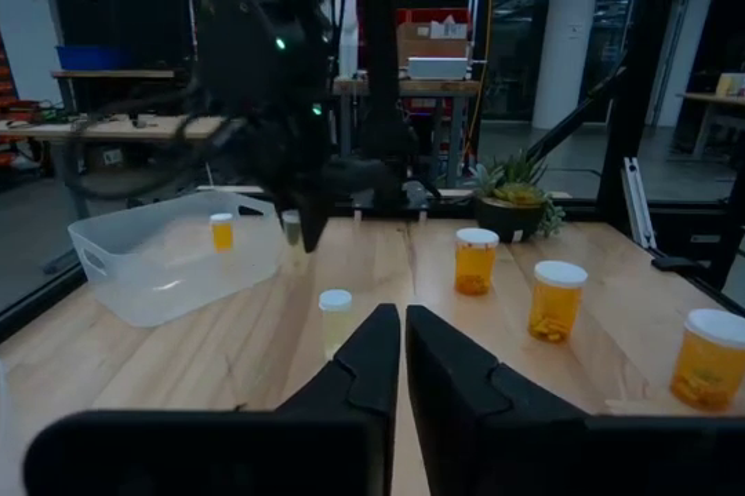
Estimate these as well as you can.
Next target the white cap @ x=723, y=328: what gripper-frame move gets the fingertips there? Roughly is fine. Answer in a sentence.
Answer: Along the gripper's own axes, the white cap @ x=723, y=328 is offset from the fingertips by 252 mm to the right, 109 mm down and 190 mm forward.
